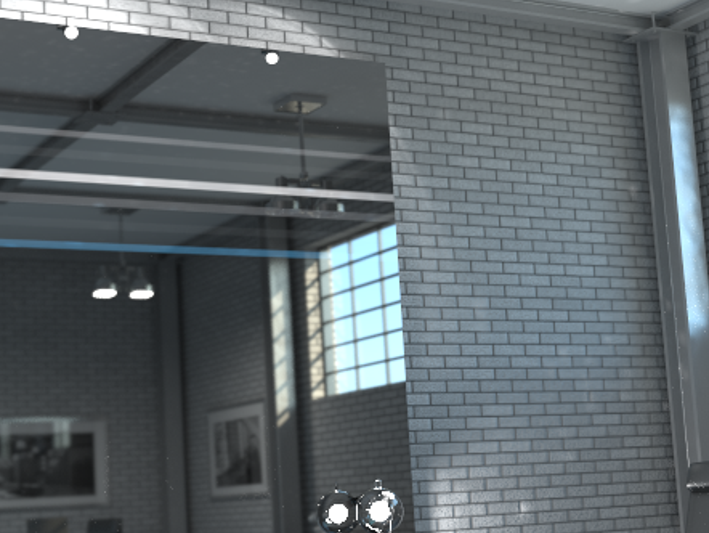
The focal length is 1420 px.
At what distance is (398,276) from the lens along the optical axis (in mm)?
8090

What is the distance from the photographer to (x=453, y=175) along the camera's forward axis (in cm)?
859

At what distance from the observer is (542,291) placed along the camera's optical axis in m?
8.78

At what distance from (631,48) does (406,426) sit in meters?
3.19

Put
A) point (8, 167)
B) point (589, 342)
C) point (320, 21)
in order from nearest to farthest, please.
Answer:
1. point (8, 167)
2. point (320, 21)
3. point (589, 342)

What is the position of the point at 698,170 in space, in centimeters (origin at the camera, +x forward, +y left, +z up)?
(930, -224, 62)

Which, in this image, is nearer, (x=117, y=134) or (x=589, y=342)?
(x=117, y=134)

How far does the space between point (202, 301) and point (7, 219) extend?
3.62ft

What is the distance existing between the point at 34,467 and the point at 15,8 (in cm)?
238

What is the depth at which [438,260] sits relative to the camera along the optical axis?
332 inches

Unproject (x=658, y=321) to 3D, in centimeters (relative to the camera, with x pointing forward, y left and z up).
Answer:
(921, -196, -36)

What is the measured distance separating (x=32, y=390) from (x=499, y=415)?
9.50ft

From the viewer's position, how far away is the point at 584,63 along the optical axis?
30.4 ft

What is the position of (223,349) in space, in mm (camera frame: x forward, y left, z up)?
(7464, 688, -435)

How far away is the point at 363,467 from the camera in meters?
7.76

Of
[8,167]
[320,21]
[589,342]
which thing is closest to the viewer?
[8,167]

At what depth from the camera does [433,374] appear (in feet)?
27.1

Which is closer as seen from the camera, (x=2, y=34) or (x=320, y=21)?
(x=2, y=34)

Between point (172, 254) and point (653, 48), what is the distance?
3777 mm

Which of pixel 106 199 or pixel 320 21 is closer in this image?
pixel 106 199

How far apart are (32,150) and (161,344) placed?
3.85 ft

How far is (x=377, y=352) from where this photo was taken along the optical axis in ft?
26.0

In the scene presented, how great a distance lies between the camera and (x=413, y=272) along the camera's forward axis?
27.3 ft
